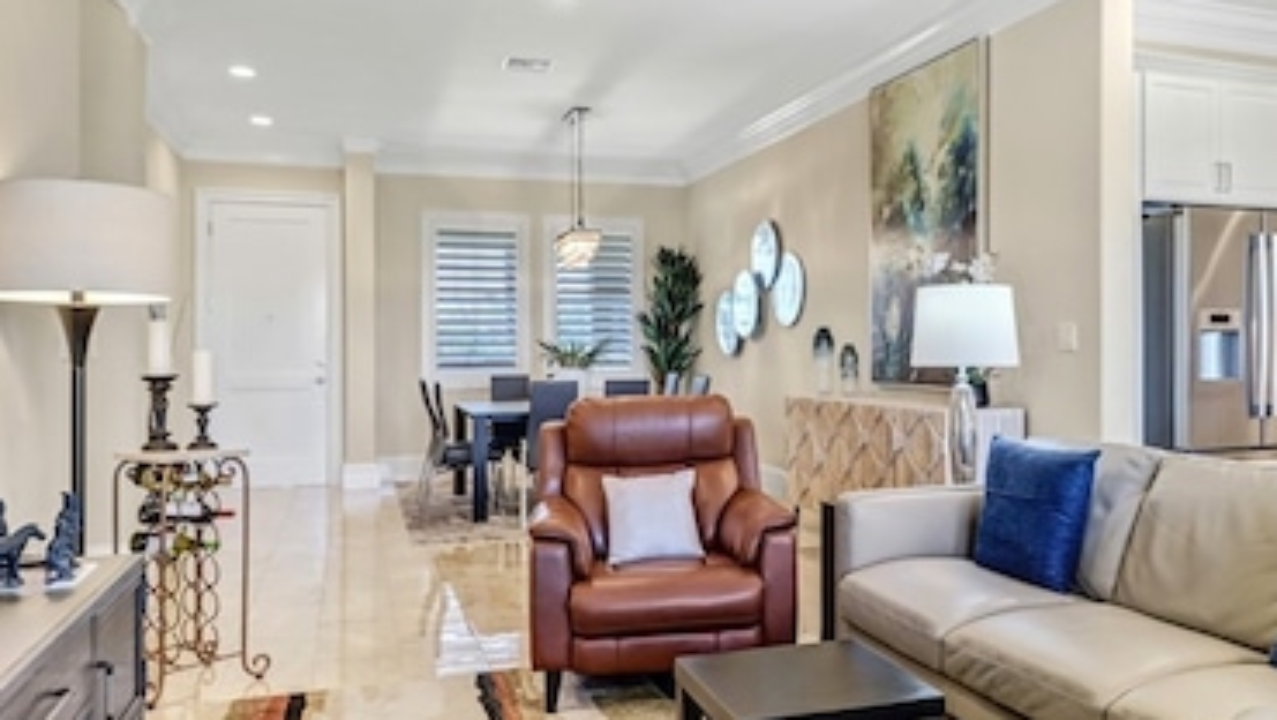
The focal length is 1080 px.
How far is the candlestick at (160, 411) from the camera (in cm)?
375.4
